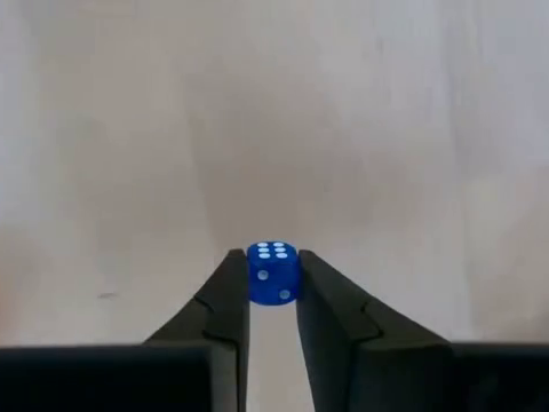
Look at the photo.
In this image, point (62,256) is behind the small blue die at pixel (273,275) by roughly 0.042 m.
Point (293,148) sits 0.134 m from the camera.
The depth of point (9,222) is 0.135 m.
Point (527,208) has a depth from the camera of 0.143 m.
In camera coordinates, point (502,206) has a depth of 0.142 m.
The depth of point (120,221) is 0.137 m.
